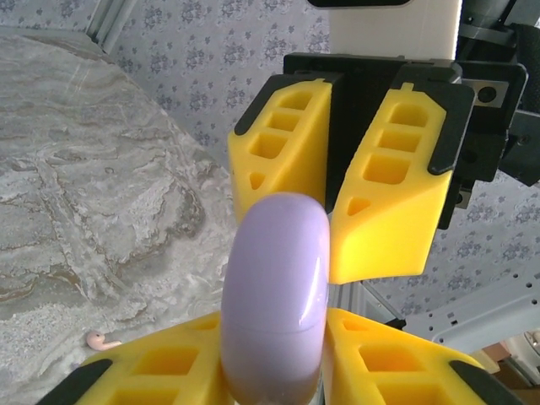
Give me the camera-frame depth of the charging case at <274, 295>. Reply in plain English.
Maybe 64 mm.
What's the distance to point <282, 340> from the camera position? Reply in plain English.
Estimated at 62 mm.
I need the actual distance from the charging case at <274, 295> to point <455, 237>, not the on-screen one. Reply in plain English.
That's roughly 749 mm.
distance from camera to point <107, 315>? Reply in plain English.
Depth: 344 mm.
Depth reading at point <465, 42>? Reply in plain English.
Depth: 179 mm.
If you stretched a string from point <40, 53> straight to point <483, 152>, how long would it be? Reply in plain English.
approx 643 mm
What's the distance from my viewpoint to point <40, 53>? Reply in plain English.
It's roughly 525 mm from the lens.
